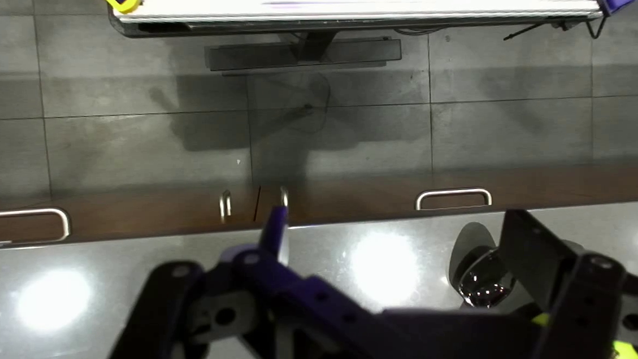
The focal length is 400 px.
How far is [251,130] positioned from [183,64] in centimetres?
29.3

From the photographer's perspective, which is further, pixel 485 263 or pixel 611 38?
pixel 611 38

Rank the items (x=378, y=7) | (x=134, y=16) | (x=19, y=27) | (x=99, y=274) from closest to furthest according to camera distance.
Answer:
1. (x=99, y=274)
2. (x=134, y=16)
3. (x=378, y=7)
4. (x=19, y=27)

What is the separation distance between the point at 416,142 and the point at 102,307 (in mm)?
1176

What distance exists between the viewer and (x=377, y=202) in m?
1.386

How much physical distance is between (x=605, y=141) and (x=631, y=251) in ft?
4.268

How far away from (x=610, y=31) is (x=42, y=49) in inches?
75.38

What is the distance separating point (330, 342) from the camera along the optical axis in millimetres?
79

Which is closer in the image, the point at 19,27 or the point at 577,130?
the point at 19,27

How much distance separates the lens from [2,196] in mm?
1227

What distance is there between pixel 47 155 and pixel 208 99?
51.5 cm

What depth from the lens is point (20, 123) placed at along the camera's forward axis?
3.996 feet

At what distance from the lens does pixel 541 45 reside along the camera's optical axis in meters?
1.414

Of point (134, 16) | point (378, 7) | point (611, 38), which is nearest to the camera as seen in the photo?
point (134, 16)

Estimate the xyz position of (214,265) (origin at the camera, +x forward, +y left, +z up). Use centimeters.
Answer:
(38.0, 10.0, -8.2)

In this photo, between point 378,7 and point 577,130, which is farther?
point 577,130

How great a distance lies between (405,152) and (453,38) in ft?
1.395

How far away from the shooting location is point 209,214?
1.309 metres

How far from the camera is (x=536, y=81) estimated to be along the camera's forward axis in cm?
142.3

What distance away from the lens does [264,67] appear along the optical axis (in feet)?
4.100

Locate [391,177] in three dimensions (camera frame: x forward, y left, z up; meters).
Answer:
(1.384, -0.252, 0.008)

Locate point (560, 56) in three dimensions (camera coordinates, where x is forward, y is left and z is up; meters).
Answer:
(1.427, -0.869, 0.442)

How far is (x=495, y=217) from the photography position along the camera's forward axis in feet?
1.343
